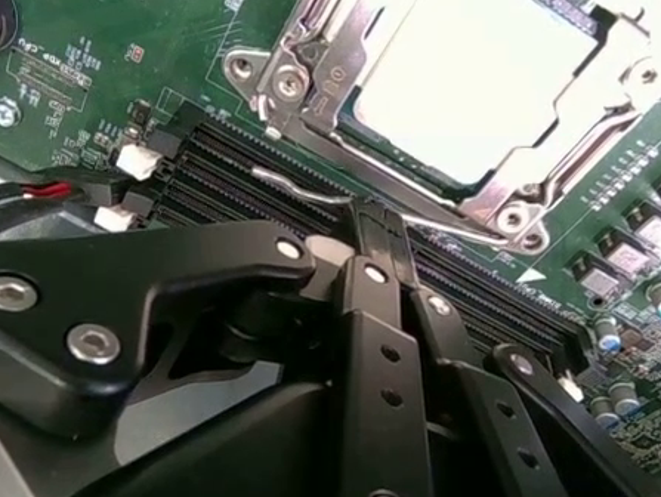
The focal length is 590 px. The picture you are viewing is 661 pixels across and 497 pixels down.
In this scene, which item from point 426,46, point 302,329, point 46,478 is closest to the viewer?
point 46,478

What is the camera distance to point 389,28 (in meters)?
0.134

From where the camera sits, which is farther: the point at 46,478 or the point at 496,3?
the point at 496,3

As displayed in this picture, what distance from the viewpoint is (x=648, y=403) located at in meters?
0.204

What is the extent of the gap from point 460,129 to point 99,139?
9.9cm

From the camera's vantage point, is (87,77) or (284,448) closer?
(284,448)

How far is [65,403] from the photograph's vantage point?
6.7cm

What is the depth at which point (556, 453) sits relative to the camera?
102 millimetres

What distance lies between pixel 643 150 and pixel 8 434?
0.153 metres

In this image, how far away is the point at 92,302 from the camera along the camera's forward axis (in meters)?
0.078

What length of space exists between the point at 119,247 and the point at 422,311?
0.062 metres

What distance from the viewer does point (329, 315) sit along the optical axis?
0.113 metres

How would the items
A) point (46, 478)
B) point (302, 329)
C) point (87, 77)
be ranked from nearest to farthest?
1. point (46, 478)
2. point (302, 329)
3. point (87, 77)

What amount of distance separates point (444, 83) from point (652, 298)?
0.306 ft

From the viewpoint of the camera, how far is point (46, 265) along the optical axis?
0.263ft

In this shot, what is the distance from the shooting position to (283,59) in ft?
0.468

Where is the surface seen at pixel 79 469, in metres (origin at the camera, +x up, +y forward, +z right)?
(-0.026, 0.067, -0.030)

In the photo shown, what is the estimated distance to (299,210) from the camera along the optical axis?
167mm

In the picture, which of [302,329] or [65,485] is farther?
[302,329]

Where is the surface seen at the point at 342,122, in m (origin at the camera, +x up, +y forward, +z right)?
(0.032, 0.151, 0.003)

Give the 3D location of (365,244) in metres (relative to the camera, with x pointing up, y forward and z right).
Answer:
(0.001, 0.134, 0.008)

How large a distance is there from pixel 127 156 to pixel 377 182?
6.6 cm

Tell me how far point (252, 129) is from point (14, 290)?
0.312ft
